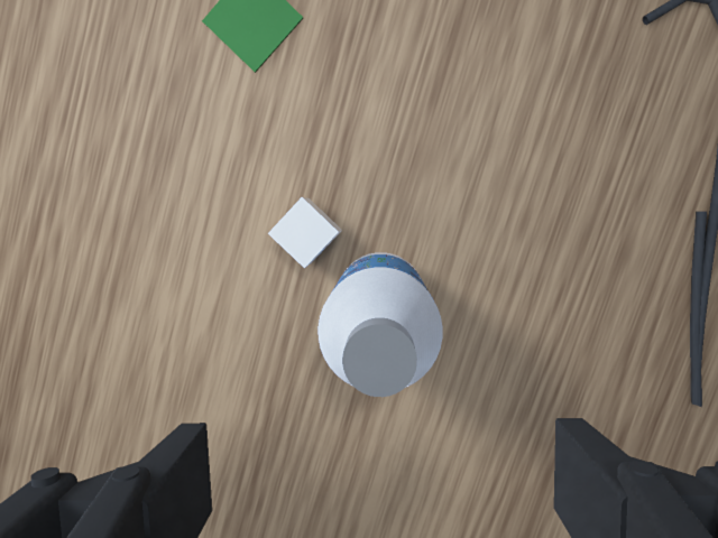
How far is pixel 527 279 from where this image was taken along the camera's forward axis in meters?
0.36

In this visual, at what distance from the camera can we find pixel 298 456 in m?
0.38

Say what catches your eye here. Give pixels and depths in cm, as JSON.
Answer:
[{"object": "bottle", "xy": [380, 339], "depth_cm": 20.4}, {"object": "tile", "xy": [252, 27], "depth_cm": 34.4}, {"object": "cube", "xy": [304, 231], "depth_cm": 32.8}]

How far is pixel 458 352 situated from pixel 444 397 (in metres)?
0.03

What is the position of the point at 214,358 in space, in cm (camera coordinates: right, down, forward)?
(-10.5, 6.5, 37.4)

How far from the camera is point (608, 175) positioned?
34.7cm

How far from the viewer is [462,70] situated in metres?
0.34

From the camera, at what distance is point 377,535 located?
384 mm

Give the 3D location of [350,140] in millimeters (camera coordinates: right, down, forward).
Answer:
(-6, -88, 352)

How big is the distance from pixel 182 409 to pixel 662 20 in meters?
0.42

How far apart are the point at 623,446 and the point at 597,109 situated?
0.779 feet

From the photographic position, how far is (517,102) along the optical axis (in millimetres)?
344

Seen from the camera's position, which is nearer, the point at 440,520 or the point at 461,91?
the point at 461,91

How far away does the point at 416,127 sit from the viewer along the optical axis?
349 mm

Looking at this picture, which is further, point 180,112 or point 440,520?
point 440,520

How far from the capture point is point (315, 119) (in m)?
0.35

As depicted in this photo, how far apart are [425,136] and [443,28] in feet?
0.23
